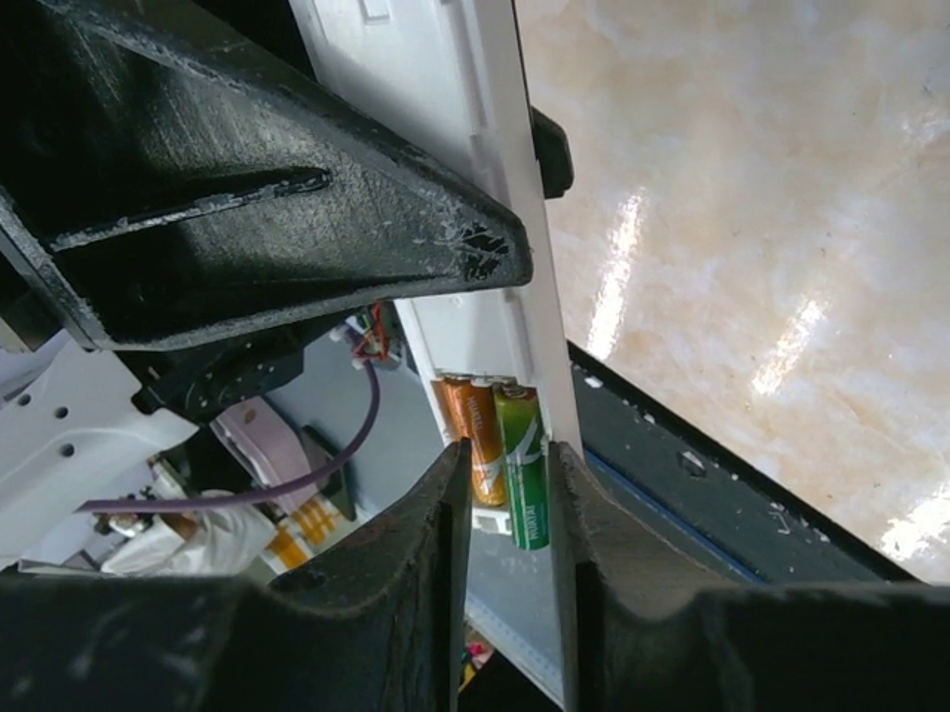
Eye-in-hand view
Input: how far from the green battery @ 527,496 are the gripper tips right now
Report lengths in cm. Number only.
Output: 1.4
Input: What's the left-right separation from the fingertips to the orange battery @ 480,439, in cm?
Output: left: 0.7
